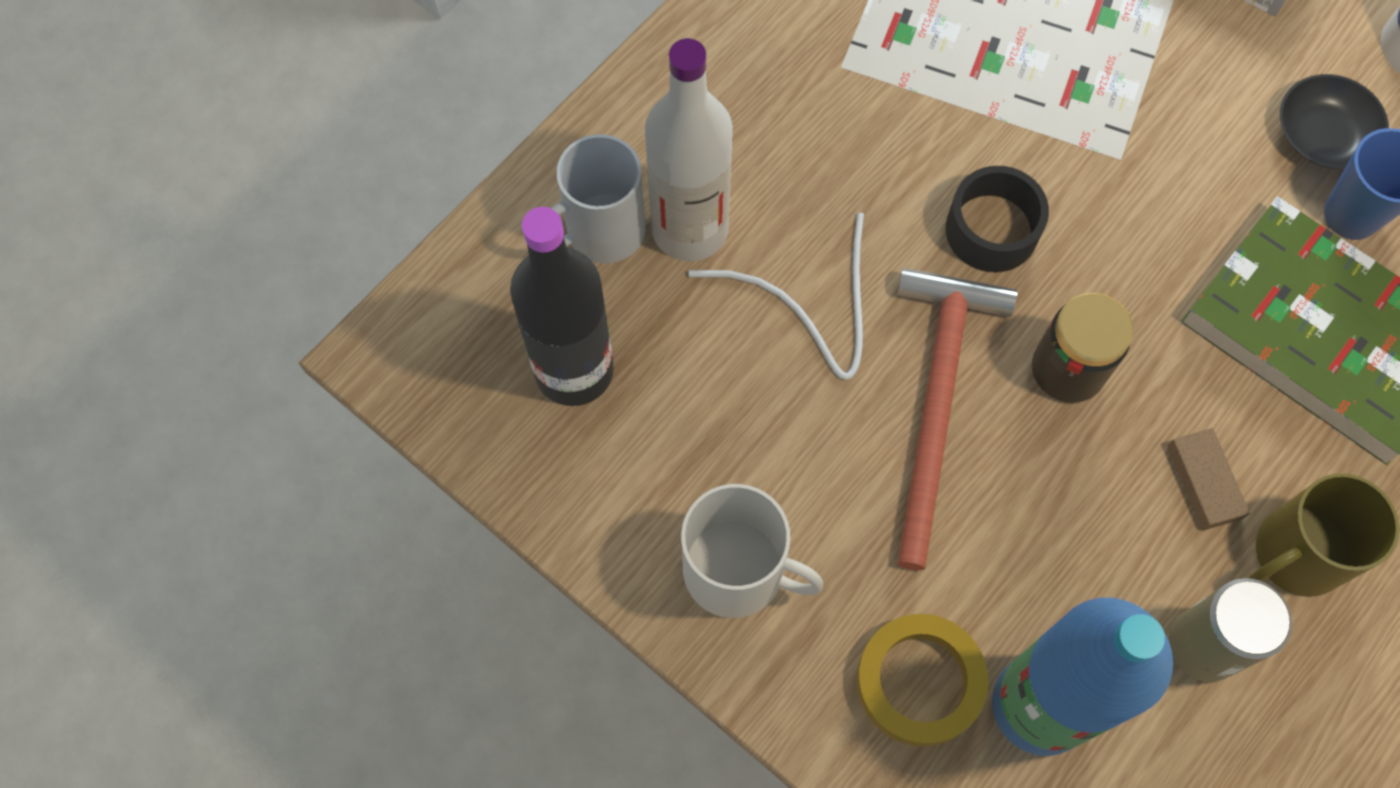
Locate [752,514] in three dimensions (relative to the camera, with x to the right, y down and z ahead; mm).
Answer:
(46, 107, 1306)

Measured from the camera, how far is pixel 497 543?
2.252 metres

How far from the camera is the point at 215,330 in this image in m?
2.374

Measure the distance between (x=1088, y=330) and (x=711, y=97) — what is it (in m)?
0.388

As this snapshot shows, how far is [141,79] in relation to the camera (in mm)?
2536

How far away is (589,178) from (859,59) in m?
0.317

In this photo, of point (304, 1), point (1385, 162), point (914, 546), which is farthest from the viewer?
point (304, 1)

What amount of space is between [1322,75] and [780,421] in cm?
65.7

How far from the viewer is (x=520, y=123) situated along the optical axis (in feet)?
8.222

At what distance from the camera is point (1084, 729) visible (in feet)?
3.671

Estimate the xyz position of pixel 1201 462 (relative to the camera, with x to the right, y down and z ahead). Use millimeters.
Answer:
(457, 62, 1345)

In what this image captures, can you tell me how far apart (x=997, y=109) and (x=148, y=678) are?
4.889 ft

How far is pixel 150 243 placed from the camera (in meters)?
2.428

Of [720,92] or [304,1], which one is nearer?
[720,92]

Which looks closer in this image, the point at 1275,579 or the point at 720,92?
the point at 1275,579

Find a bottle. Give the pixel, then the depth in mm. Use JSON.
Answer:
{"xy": [1083, 677], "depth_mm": 1046}

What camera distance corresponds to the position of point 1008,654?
4.281 feet

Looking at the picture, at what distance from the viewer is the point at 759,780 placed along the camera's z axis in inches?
83.87
